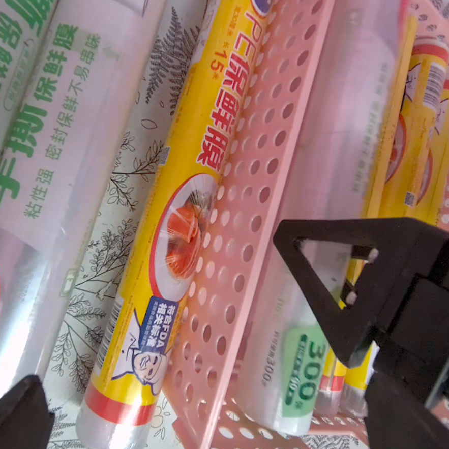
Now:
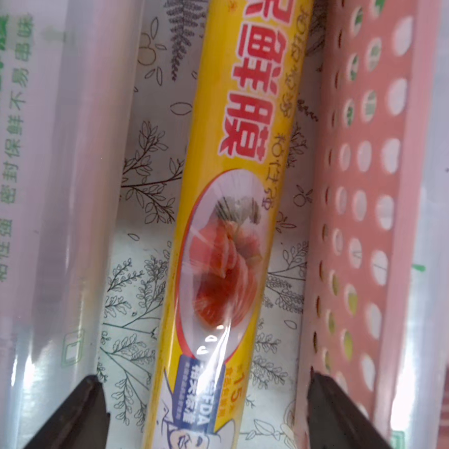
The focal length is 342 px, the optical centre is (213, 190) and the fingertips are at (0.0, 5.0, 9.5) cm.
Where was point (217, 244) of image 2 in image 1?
[188, 219]
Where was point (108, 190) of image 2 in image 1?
[108, 169]
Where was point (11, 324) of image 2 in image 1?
[35, 254]
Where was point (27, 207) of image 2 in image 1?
[67, 165]
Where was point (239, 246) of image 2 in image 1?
[199, 223]
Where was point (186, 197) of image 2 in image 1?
[166, 185]
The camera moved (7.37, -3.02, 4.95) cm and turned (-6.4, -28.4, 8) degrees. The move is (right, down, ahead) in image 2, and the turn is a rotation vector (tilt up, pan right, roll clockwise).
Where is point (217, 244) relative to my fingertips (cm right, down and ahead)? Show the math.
In image 1: (188, 219)
Lens distortion: small
With the camera's turn undone = (188, 219) rotated by (6.4, 28.4, -8) degrees = (368, 172)
Disparity in x = 368 − 217 = 151 px
Pixels from centre = 368 − 213 = 155 px
Depth = (focal length × move right − pixels from centre × move ahead) / disparity = (342 × 7.37 − 155 × 4.95) / 151 = (2520.54 − 767.25) / 151 = 1753.29 / 151 = 11.6 cm
Right of the camera = (x − centre x) × depth / focal length = (217 − 213) × 11.6 / 342 = 0.1 cm
Down from the camera = (y − centre y) × depth / focal length = (244 − 190) × 11.6 / 342 = 1.8 cm
From the fingertips = (right, down, depth) − fingertips = (0.1, 1.8, 11.6) − (0.0, 5.0, 9.5) = (0.1, -3.2, 2.1) cm
Between the fingers? no
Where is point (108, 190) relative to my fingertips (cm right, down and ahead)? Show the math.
In image 1: (108, 169)
Lens distortion: small
With the camera's turn undone = (108, 169) rotated by (6.4, 28.4, -8) degrees = (276, 133)
Disparity in x = 276 − 108 = 168 px
Pixels from centre = 276 − 213 = 63 px
Depth = (focal length × move right − pixels from centre × move ahead) / disparity = (342 × 7.37 − 63 × 4.95) / 168 = (2520.54 − 311.85) / 168 = 2208.69 / 168 = 13.1 cm
Right of the camera = (x − centre x) × depth / focal length = (108 − 213) × 13.1 / 342 = -4.0 cm
Down from the camera = (y − centre y) × depth / focal length = (190 − 190) × 13.1 / 342 = 0.0 cm
From the fingertips = (right, down, depth) − fingertips = (-4.0, 0.0, 13.1) − (0.0, 5.0, 9.5) = (-4.0, -5.0, 3.6) cm
Between the fingers? no
